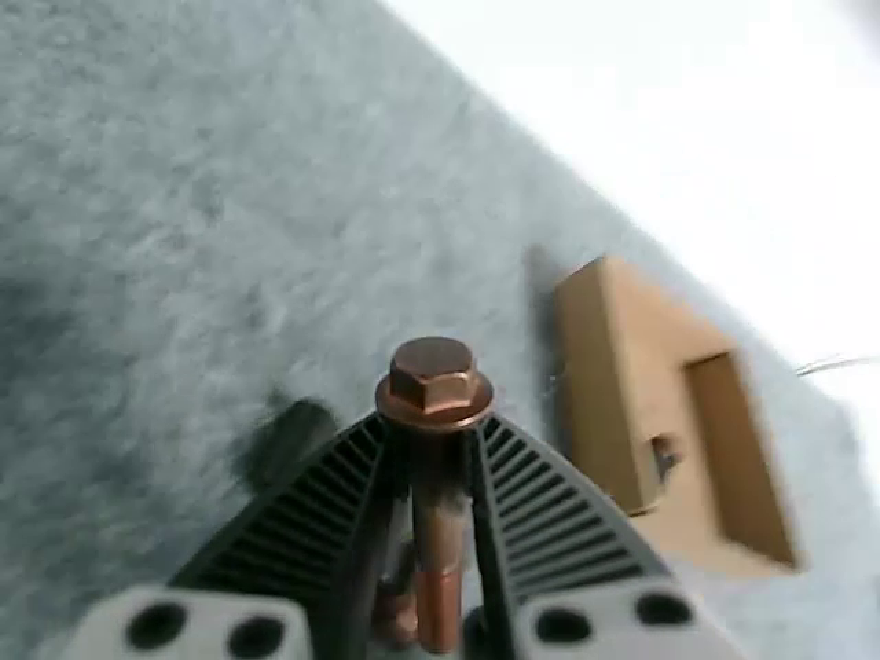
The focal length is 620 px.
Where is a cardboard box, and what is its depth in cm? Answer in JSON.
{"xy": [655, 384], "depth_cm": 40.7}
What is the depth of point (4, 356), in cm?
16.4
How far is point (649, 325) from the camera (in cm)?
39.9
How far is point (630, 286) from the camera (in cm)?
36.7
